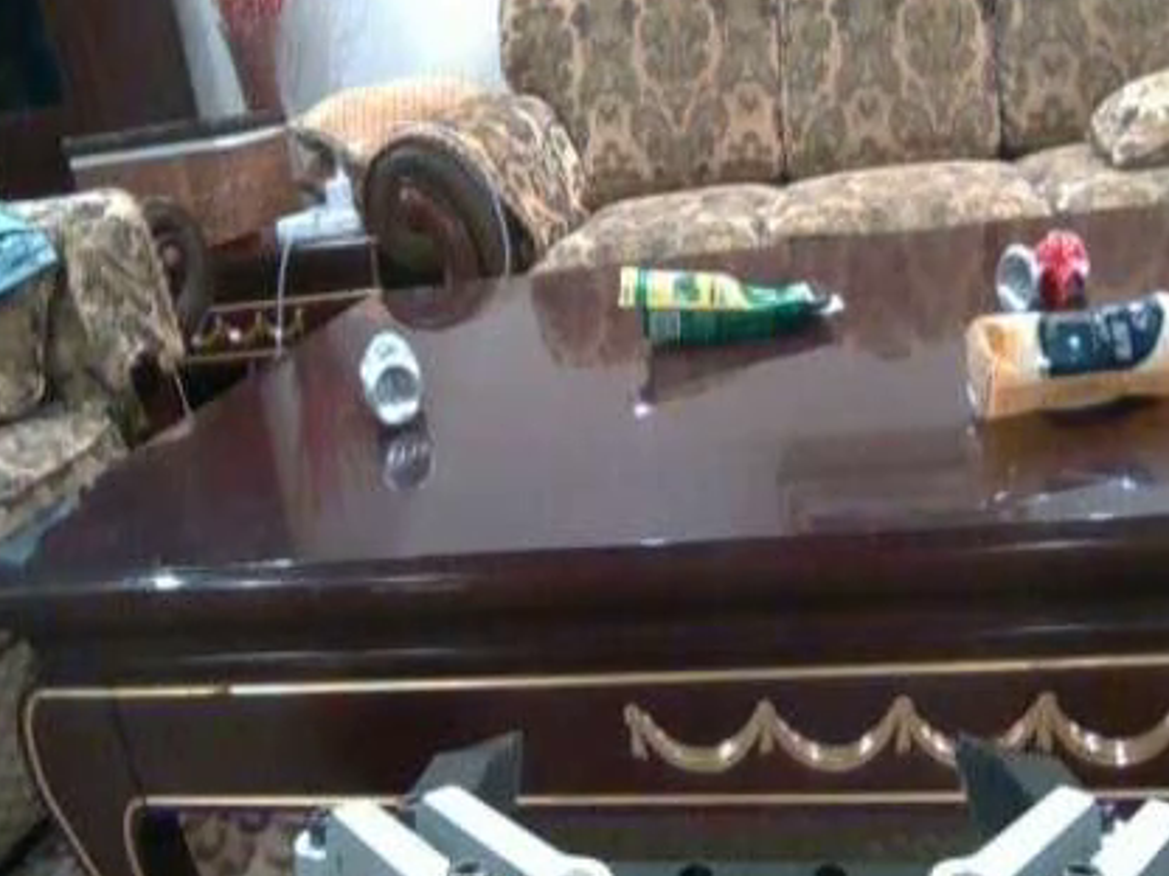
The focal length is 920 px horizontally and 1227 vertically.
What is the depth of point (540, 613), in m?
0.750
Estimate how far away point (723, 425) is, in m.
0.880
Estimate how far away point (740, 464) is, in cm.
80.6
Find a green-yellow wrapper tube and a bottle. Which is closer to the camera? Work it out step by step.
Green-yellow wrapper tube: pixel (689, 307), depth ≈ 105.2 cm
Bottle: pixel (1069, 360), depth ≈ 74.3 cm
Depths: 74.3 < 105.2
Closer to the camera: bottle
